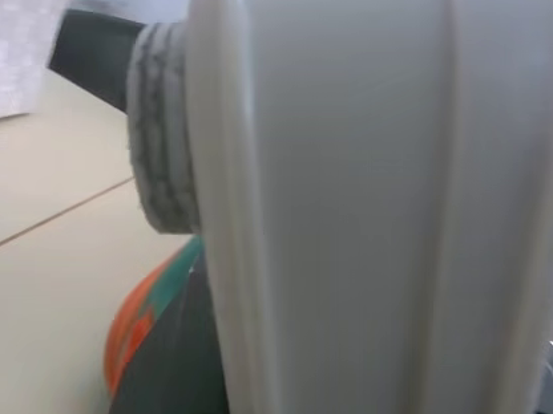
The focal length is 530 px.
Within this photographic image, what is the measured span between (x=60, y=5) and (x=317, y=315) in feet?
1.852

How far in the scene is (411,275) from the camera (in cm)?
5.8

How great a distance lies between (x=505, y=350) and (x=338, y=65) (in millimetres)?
38

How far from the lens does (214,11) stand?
0.176 feet

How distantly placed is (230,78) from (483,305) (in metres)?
0.037

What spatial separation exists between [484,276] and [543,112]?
19 millimetres

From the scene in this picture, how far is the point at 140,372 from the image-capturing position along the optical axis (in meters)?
0.065

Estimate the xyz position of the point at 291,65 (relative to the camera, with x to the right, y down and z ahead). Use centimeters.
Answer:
(0.2, -1.4, 5.3)

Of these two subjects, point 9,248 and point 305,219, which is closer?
point 305,219

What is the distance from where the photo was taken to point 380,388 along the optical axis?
0.204 ft

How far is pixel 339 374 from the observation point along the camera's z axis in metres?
0.061

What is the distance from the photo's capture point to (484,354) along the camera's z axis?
0.200 feet

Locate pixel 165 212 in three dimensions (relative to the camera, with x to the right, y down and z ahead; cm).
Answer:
(-1.4, 0.1, 6.4)

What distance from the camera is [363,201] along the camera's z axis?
55 mm

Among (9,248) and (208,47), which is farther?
(9,248)

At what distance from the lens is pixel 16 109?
1.810 feet

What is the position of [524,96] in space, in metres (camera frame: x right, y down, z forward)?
(0.026, -0.012, 0.055)

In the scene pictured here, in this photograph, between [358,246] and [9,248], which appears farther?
[9,248]

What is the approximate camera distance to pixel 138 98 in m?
0.061
